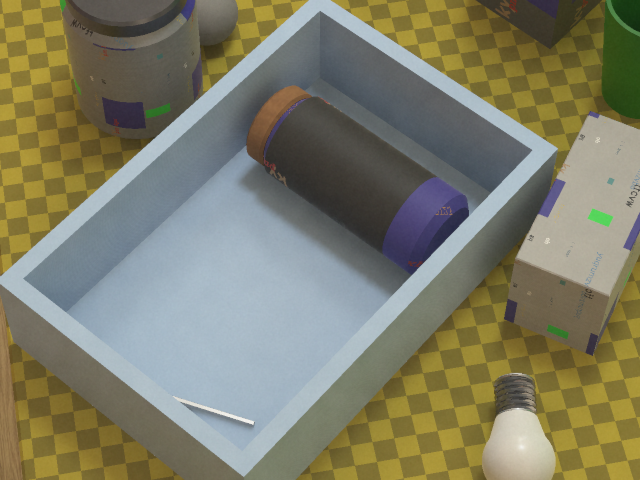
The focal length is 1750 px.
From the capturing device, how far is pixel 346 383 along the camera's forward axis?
103.8 centimetres

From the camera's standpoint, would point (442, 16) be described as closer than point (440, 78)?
No

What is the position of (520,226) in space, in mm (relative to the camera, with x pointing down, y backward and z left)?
(-9, -1143, -131)

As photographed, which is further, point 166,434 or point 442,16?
point 442,16

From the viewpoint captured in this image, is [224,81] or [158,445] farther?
[224,81]

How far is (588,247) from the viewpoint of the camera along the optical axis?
3.510ft

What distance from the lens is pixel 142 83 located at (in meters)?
1.147

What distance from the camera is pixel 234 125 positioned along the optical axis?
1.167 meters

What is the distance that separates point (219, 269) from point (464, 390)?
179mm

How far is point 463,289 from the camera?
1121mm

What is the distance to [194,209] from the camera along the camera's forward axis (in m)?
1.170

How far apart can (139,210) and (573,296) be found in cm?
28.2

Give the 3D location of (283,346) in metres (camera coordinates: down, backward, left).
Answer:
(0.068, -1.113, 0.023)

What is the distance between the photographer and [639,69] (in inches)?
45.76

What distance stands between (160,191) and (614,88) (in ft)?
1.051

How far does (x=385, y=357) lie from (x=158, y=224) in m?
0.191

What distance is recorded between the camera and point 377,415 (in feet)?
3.577

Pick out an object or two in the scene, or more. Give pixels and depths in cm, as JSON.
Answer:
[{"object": "jar", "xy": [355, 177], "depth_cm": 111.4}]
